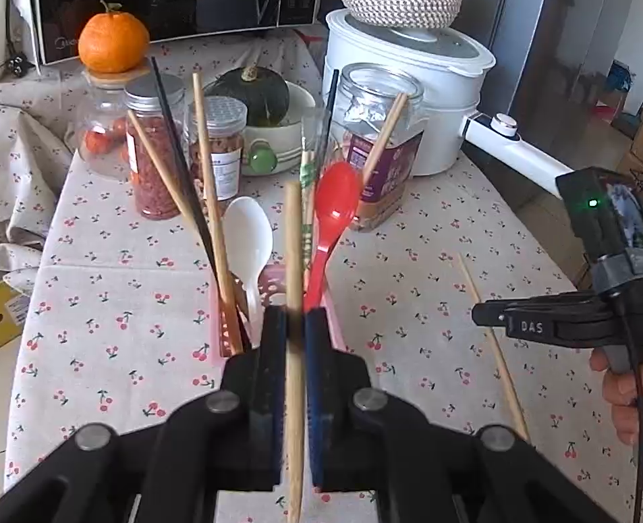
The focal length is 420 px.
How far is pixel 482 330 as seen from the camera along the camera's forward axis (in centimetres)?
39.0

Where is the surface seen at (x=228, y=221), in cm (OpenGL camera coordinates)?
(-5.6, 2.4, -24.5)

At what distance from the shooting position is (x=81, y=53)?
0.354 meters

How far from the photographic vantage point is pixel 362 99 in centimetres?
37.2

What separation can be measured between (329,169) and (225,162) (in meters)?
0.187

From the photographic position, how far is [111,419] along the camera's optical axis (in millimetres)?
268

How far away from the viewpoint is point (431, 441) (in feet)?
0.233

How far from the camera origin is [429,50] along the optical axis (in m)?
0.444

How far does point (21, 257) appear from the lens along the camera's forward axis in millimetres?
517

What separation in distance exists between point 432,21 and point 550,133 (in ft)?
2.001

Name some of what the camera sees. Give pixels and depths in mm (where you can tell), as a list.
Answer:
- red spoon (332,214): 247 mm
- white spoon (249,241): 258 mm
- pink utensil basket (275,282)

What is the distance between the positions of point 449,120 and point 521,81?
227mm

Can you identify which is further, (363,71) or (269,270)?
(363,71)

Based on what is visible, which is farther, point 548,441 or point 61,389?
point 548,441

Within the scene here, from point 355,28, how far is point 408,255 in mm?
278

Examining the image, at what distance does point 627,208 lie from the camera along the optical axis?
195mm

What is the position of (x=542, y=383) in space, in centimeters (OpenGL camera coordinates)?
(21.3, -12.2, -34.8)

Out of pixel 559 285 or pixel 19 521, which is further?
pixel 559 285
